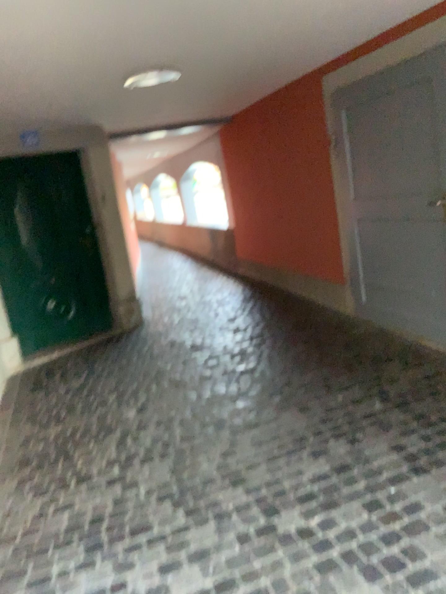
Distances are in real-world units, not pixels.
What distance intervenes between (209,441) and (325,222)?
244 cm

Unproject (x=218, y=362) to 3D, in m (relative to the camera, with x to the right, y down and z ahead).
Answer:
(-0.03, 0.57, 3.99)

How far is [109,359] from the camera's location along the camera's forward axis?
445 cm

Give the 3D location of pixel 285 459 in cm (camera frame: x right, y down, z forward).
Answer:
(32, 84, 248)

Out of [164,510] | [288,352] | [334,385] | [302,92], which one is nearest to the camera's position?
[164,510]

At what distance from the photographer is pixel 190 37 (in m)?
2.68

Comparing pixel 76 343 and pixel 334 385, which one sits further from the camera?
pixel 76 343

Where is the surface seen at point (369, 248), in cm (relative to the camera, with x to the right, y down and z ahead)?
(116, -33, 394)

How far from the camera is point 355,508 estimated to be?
81.3 inches

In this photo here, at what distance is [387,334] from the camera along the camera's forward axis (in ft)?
12.8

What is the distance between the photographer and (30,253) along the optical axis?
479 cm

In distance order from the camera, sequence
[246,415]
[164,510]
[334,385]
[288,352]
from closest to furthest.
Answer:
[164,510], [246,415], [334,385], [288,352]

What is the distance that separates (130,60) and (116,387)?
227 centimetres

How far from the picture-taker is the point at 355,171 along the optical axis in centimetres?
388

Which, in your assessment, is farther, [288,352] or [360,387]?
[288,352]

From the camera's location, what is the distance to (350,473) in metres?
2.29

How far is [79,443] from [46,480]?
371mm

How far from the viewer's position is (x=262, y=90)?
14.8 feet

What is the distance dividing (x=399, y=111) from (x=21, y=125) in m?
2.71

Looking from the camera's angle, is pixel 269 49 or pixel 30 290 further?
pixel 30 290

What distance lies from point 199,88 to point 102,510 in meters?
2.98

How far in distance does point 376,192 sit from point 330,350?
122cm

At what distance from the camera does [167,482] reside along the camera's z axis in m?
2.46
